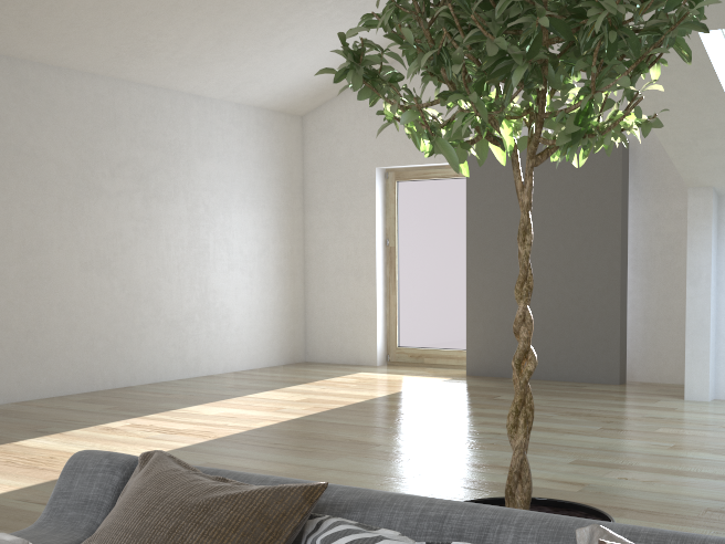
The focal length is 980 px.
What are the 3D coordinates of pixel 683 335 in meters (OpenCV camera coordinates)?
(2.94, 0.58, 8.78)

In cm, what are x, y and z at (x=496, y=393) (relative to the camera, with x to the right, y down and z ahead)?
(116, 104, 836)

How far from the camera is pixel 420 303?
1064 cm

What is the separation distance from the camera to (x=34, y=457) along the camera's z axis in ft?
19.0

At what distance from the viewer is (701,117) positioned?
6714mm

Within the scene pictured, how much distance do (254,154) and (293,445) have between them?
513cm

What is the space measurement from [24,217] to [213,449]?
3.33 m

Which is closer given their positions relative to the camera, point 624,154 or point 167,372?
point 624,154

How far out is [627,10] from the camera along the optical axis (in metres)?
1.74

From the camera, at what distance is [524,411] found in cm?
209

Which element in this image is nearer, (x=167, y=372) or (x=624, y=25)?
(x=624, y=25)

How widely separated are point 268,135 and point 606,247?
3940 millimetres

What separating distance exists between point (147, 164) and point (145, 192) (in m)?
0.27

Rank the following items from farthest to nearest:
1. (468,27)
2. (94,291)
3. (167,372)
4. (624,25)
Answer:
(167,372) → (94,291) → (468,27) → (624,25)

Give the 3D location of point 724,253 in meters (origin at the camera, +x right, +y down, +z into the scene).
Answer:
(2.92, -0.15, 7.76)

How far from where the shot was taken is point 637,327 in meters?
9.04

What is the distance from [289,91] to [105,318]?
125 inches

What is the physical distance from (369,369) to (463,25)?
8416 millimetres

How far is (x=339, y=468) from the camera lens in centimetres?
533

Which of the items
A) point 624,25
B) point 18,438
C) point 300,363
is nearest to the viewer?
point 624,25

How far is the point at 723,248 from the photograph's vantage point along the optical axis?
777cm

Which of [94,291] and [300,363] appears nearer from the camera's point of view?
[94,291]

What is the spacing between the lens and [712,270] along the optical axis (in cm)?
767
